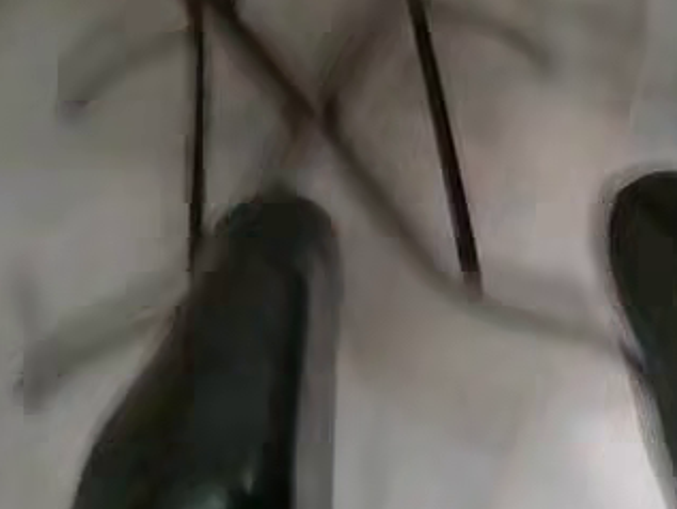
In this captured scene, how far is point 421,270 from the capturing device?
944mm

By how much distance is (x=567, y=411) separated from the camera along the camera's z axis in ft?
2.750

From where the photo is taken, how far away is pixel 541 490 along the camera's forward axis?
2.617 feet

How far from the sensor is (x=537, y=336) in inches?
34.96

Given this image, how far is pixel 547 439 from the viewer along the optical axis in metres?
0.824

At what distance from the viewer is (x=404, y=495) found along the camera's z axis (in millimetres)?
804

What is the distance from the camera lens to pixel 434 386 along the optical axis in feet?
2.830

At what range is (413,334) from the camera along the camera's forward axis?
897mm

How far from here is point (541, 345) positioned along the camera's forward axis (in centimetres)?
88.1
